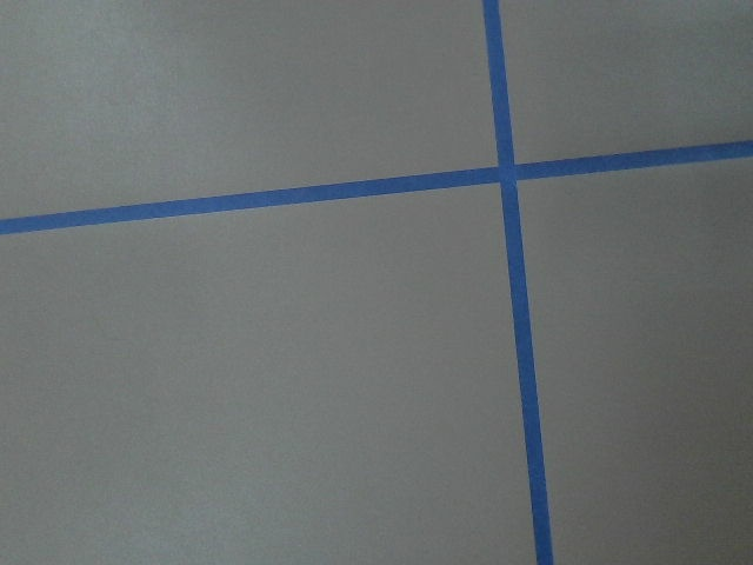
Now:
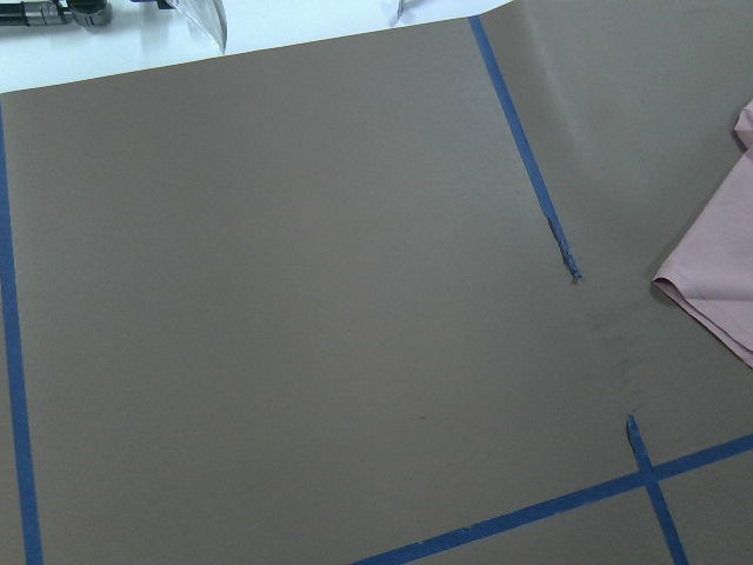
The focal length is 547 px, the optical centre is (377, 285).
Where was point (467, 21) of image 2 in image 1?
out of view
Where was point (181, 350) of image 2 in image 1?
out of view
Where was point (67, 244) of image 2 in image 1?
out of view
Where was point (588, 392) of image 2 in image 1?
out of view
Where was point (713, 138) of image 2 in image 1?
out of view
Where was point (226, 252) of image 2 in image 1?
out of view
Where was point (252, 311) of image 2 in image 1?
out of view
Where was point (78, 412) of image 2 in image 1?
out of view
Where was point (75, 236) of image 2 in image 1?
out of view
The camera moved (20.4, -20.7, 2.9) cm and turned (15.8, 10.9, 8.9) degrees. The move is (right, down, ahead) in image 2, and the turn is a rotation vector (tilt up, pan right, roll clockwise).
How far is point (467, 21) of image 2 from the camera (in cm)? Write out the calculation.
Match in image 1: out of view, so can't triangulate
Depth by eye ≈ 48.7 cm
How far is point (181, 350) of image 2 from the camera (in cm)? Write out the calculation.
Match in image 1: out of view, so can't triangulate
Depth by eye ≈ 38.4 cm
